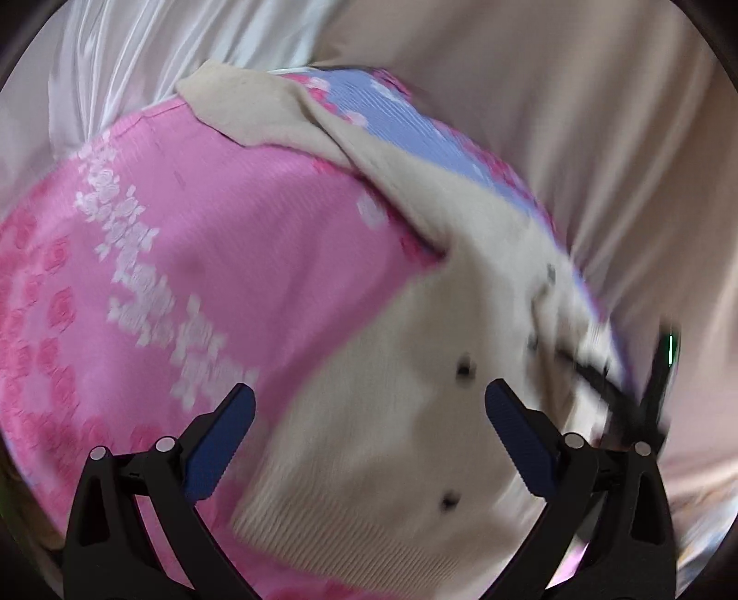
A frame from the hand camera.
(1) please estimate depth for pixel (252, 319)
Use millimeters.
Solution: 190mm
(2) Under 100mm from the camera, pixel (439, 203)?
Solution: No
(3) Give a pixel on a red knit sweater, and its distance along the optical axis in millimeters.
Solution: Red knit sweater not visible
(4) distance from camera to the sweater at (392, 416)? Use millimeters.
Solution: 206mm
